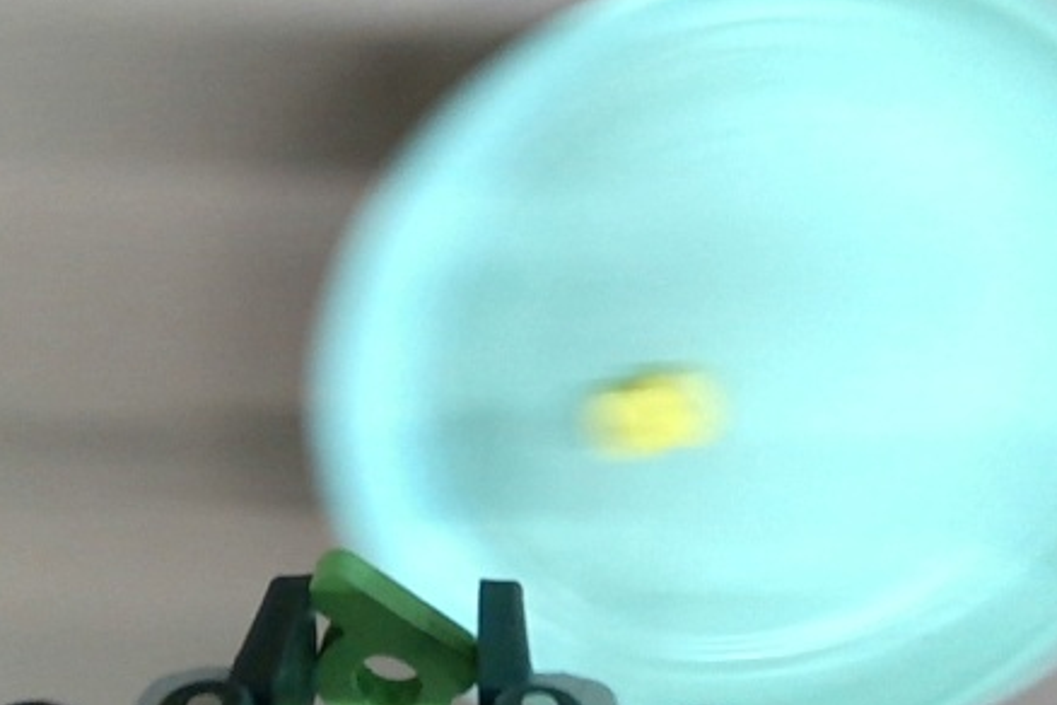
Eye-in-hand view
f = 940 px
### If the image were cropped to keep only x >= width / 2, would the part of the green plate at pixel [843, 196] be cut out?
no

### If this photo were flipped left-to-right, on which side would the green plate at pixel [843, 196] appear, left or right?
left

